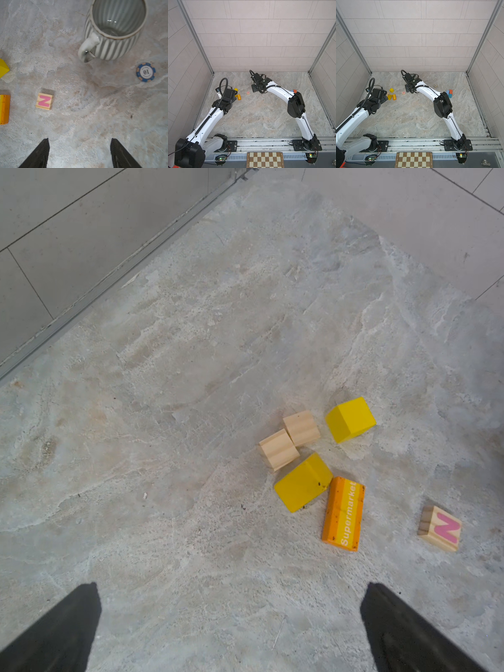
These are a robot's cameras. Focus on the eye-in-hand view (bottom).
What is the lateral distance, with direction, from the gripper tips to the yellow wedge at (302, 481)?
Probably 6.7 cm right.
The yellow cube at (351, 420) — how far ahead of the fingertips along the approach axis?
Looks like 18.7 cm.
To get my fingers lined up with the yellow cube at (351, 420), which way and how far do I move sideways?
Maybe 11.8 cm right.
